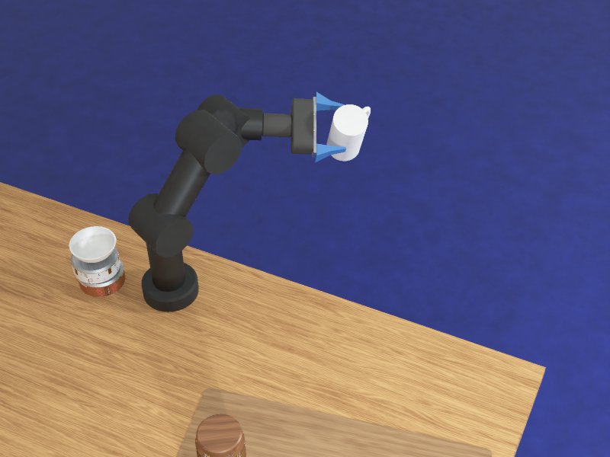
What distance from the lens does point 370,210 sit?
3170 mm

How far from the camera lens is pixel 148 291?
5.857 feet

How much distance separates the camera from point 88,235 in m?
1.81

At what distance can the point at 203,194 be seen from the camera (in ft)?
10.59

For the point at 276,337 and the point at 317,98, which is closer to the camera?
the point at 276,337

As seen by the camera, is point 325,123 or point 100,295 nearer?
point 100,295

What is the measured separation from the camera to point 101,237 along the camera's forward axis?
181.5 centimetres

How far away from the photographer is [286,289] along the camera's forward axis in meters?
1.83

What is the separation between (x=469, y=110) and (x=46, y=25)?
168.5 centimetres

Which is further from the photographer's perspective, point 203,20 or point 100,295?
point 203,20

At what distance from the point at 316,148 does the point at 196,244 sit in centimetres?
127.7

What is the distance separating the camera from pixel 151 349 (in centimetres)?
173.7

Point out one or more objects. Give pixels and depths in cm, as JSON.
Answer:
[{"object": "jar", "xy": [219, 437], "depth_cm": 143.0}, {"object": "bowl", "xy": [92, 244], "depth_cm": 181.4}]

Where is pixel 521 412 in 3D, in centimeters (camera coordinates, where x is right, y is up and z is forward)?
(35.6, -30.2, 163.9)

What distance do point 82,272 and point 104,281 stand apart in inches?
1.68

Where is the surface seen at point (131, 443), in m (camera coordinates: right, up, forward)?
(-0.278, -0.346, 1.602)

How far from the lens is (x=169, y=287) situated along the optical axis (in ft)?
5.83

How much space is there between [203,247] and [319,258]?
14.20 inches
